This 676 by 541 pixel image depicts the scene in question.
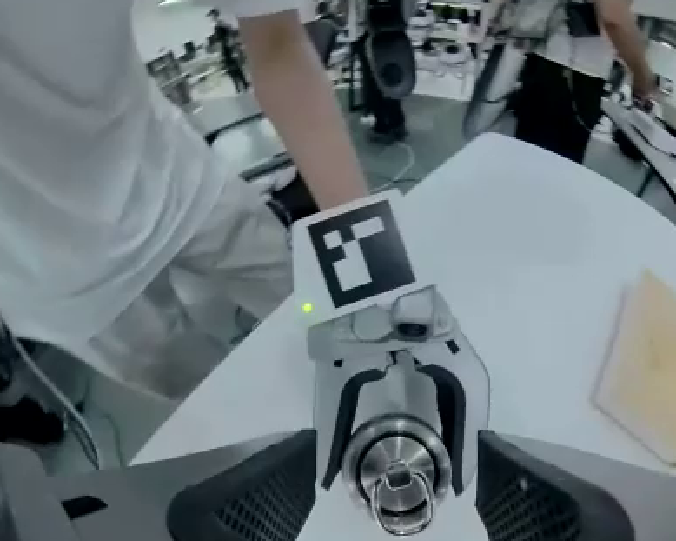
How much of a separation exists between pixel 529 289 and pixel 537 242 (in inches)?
3.90

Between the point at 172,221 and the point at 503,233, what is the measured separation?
498 millimetres

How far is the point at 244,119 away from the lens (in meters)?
1.158

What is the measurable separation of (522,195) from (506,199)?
0.125 feet

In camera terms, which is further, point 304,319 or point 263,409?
point 263,409

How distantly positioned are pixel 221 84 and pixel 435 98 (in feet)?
10.459

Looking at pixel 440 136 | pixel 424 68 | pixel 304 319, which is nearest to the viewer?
pixel 304 319

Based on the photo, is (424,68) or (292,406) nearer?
(292,406)

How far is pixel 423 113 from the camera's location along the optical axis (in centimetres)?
248.0

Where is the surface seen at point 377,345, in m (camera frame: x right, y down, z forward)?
(0.025, 0.048, 0.162)

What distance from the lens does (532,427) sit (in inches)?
7.48

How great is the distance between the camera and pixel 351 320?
6.43 inches

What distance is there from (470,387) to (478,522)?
0.161 metres

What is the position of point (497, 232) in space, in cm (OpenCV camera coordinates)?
(24.2, -6.5, 35.8)

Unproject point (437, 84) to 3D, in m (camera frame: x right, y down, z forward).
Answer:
(1.090, -2.299, 2.747)

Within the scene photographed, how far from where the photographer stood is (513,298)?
285 millimetres

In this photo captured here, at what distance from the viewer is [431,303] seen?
0.465 ft

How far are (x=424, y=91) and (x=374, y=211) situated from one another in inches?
143.48

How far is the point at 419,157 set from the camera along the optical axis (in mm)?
1955

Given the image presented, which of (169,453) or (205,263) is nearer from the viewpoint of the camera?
(169,453)

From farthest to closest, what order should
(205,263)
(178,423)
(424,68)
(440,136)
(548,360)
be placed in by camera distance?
(424,68), (440,136), (205,263), (178,423), (548,360)

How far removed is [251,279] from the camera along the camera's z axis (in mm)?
515

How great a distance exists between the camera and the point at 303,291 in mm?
151
